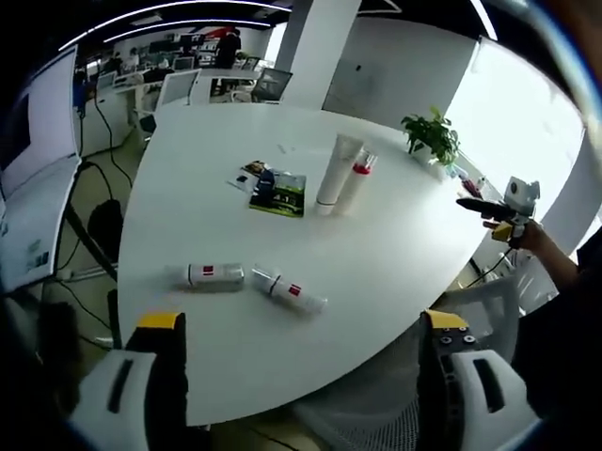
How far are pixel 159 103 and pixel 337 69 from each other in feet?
10.516

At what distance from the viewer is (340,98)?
3047mm

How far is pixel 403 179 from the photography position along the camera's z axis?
28.78 inches

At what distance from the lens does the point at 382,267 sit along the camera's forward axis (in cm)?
38.3

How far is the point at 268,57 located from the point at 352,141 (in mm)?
5753

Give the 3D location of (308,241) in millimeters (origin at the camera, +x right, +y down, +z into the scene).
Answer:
(8, 32, 378)

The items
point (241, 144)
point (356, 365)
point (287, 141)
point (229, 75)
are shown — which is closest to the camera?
point (356, 365)

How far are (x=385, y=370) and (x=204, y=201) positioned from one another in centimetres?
46.4

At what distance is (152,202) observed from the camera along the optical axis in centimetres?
33.2

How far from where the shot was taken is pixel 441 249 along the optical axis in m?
0.491

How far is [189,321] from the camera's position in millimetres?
221

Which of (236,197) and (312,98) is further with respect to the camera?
(312,98)

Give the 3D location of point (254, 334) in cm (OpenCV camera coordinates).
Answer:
(-7.0, 15.1, 24.0)

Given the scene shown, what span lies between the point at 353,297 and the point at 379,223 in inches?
9.08

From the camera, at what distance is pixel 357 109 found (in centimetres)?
284.7

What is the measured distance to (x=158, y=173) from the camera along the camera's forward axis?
0.392 m

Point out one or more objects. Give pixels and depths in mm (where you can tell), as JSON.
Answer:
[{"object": "white table", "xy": [394, 254], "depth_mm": 419}, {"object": "tall white tube", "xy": [336, 171], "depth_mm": 357}, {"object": "leaflet", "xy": [282, 195], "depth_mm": 444}, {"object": "small dark bottle", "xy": [265, 185], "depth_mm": 454}, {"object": "potted plant", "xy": [432, 137], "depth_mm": 849}, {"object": "red band", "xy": [361, 169]}]

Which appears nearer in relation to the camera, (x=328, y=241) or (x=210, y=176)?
(x=328, y=241)
